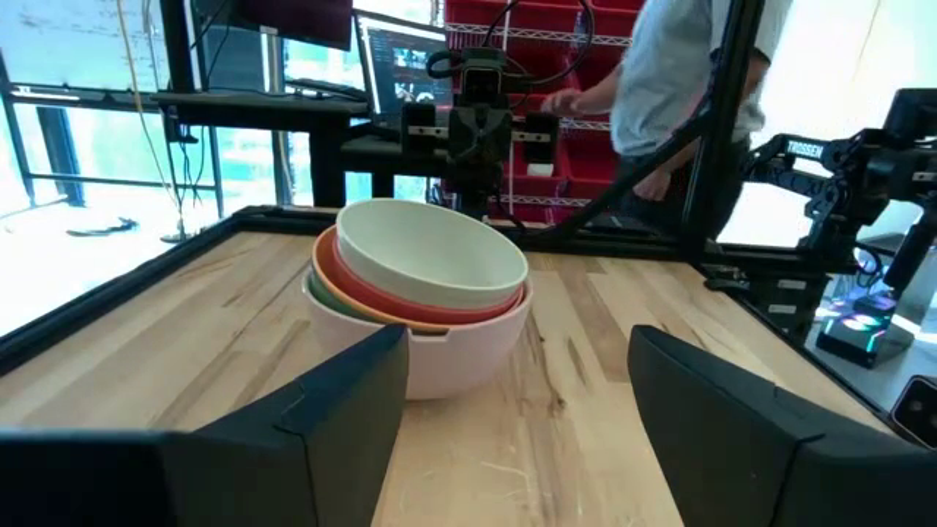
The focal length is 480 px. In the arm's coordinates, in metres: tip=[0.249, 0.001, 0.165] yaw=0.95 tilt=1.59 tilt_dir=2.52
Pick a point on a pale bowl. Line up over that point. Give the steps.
Pale bowl: pixel (432, 252)
Where the gripper would land: below the image
Gap right in the image ≈ -0.043 m
Gap up in the image ≈ 0.300 m
Image right, in the arm's axes = (cos(yaw), sin(yaw)) = (cos(0.95), sin(0.95)) = (0.582, 0.813)
Image up, in the arm's axes = (-sin(yaw), cos(yaw)) = (-0.813, 0.582)
Move = gap right * image right + gap up * image up = -0.043 * (0.582, 0.813) + 0.300 * (-0.813, 0.582) = (-0.269, 0.140) m
New position = tip + move = (0.249, 0.001) + (-0.269, 0.140) = (-0.020, 0.141) m
Length of the move = sqrt((-0.269)^2 + 0.140^2) = 0.303 m
Lined up already (within 0.02 m)? 0.303 >= 0.02, so no
